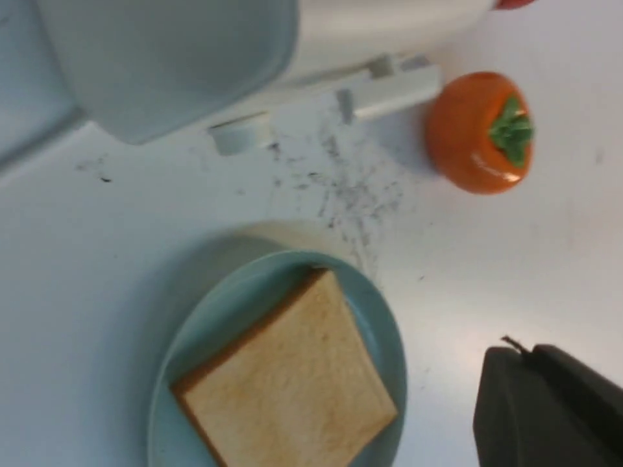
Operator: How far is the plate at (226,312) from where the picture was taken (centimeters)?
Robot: approx. 32.2 centimeters
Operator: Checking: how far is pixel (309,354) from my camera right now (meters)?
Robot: approx. 0.329 meters
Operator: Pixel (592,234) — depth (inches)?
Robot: approx. 26.7 inches
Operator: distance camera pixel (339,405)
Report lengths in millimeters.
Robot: approx. 345 millimeters
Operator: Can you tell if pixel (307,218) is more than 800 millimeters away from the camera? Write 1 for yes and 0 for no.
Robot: 0
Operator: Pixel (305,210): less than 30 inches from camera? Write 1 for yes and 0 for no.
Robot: 1
